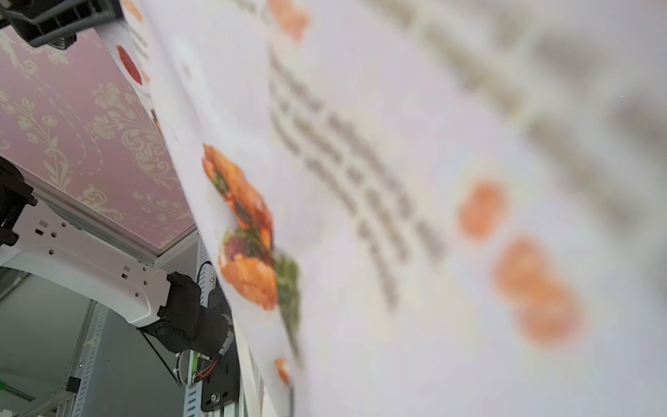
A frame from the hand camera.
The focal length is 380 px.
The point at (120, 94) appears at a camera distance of 0.63 m.
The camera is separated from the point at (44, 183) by 0.72 m.
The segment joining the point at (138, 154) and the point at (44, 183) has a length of 0.21 m.
